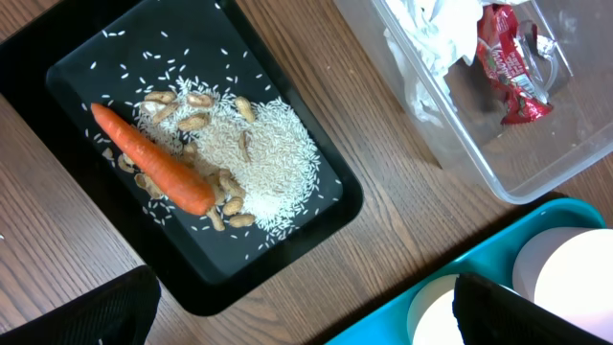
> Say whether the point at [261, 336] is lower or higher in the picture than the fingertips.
lower
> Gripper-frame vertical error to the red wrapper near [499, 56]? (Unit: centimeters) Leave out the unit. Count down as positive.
-4.7
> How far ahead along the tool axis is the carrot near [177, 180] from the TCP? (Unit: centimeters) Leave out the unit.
15.9
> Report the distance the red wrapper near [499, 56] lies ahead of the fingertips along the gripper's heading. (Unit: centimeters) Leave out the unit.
20.2
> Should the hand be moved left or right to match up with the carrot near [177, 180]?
left
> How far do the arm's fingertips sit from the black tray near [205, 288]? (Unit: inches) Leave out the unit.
9.5
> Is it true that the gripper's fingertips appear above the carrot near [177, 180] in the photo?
no
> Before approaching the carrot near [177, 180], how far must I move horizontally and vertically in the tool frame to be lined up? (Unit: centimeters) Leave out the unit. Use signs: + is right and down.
[-10.8, +4.7]
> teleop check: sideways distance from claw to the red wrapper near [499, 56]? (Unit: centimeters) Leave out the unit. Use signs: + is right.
+15.9
